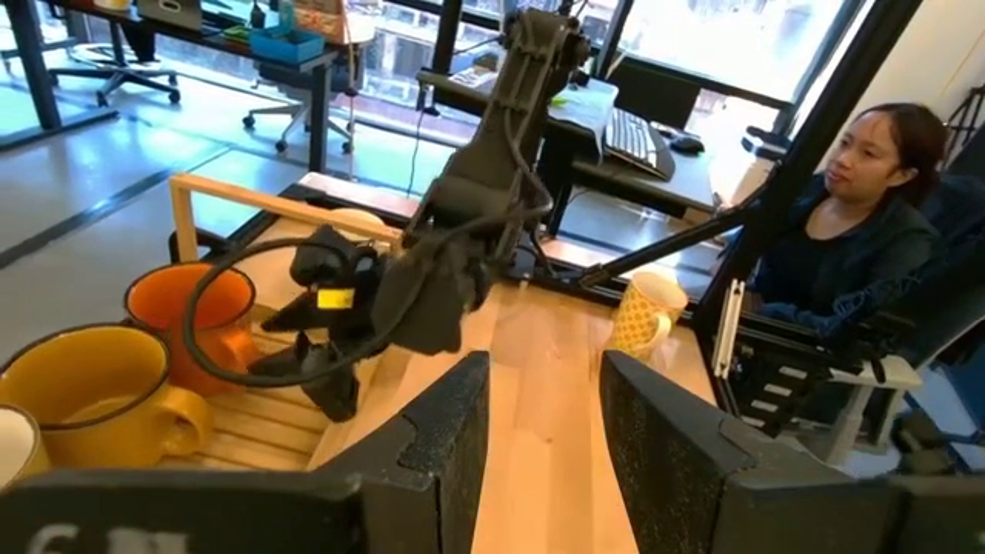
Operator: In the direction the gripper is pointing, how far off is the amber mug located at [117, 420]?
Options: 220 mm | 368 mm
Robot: 220 mm
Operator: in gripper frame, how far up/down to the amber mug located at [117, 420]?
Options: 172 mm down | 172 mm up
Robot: 172 mm down
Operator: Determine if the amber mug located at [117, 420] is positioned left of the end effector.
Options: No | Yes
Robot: Yes
